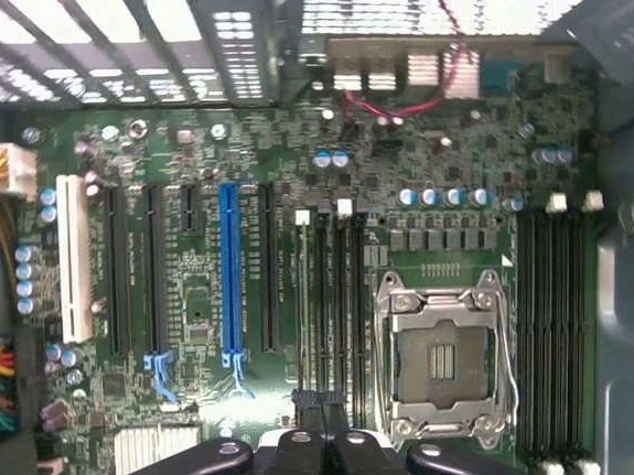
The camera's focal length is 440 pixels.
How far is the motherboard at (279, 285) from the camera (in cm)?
24.1
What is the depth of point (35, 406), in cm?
22.4
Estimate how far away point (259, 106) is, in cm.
23.5
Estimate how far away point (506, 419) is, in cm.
24.2
